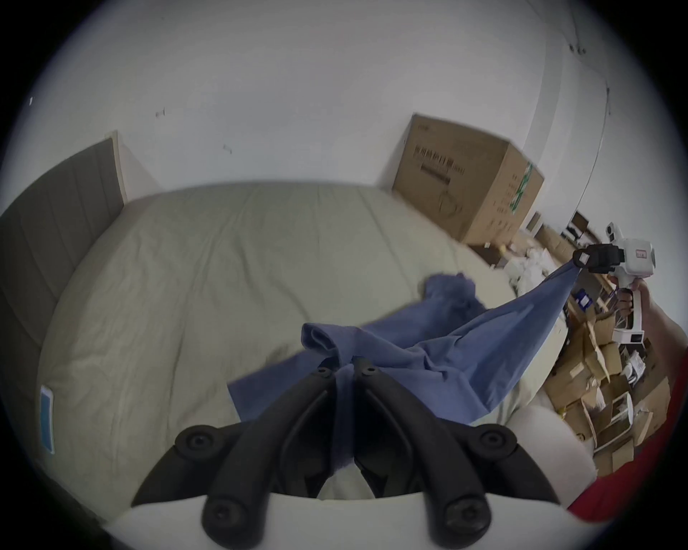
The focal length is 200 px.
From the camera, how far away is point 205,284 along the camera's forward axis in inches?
14.20

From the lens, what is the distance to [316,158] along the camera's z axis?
0.893 meters

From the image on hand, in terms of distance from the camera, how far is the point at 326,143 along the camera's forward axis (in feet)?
2.807

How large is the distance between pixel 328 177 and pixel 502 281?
946 millimetres

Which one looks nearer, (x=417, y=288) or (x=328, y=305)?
(x=328, y=305)

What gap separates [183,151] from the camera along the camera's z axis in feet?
1.990

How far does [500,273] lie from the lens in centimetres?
67.8

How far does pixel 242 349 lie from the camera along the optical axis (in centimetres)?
28.7

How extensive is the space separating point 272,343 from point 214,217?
19.37 inches

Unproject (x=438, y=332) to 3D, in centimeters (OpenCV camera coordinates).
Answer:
(18.9, 11.5, 37.4)

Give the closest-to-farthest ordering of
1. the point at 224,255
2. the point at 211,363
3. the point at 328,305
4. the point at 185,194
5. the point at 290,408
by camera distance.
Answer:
the point at 290,408, the point at 211,363, the point at 328,305, the point at 224,255, the point at 185,194

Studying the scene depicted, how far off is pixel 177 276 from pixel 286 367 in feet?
1.084

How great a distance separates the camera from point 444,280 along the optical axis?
1.592 feet

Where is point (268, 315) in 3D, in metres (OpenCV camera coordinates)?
(-0.136, 0.071, 0.345)

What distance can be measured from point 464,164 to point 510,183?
0.213 metres

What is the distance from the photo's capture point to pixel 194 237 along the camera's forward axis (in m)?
0.461

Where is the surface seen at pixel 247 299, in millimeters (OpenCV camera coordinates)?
(-185, 44, 359)

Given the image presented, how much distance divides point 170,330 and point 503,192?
1115 millimetres

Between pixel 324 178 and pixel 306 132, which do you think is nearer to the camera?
pixel 306 132

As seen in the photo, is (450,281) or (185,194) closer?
(450,281)

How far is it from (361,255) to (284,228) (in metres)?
0.238

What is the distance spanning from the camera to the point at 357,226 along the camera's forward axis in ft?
2.171

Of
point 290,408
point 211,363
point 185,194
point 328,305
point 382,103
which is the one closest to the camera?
point 290,408
